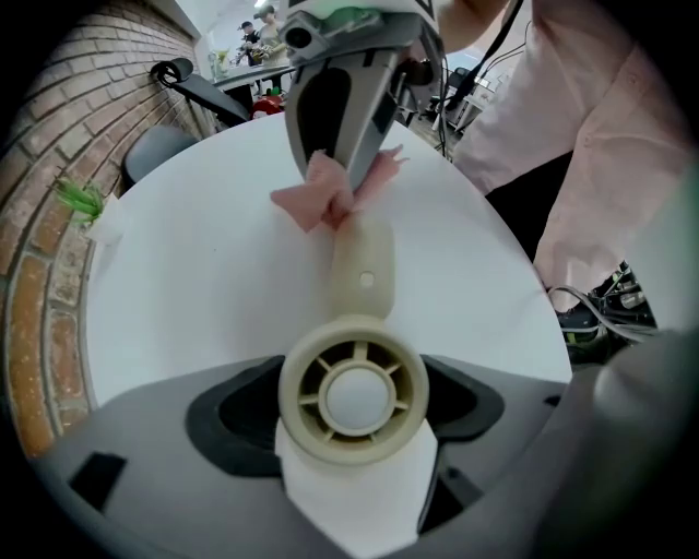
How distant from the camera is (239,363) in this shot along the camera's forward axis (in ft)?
0.312

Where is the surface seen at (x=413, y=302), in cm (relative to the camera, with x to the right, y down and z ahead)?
(5.0, 2.1, 12.5)

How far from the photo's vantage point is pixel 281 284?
0.118m

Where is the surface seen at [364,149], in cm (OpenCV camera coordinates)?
(0.9, -8.2, 8.9)

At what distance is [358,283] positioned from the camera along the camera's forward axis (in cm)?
9.8

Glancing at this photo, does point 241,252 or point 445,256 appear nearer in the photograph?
point 241,252

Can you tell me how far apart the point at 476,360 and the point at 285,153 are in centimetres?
30.2

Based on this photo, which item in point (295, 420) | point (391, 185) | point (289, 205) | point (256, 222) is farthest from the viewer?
point (391, 185)

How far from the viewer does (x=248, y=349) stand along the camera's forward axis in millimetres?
99

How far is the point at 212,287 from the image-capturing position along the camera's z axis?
0.109 meters

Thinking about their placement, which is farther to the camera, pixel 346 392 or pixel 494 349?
pixel 494 349

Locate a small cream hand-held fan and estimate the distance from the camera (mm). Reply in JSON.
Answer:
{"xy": [352, 393], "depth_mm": 67}

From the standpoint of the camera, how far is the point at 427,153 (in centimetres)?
20.5

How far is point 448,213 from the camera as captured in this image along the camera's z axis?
0.164 m

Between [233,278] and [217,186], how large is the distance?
0.123m

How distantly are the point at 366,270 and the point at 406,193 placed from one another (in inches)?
4.79

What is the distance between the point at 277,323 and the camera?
4.27 inches

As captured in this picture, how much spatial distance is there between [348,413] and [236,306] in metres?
0.104
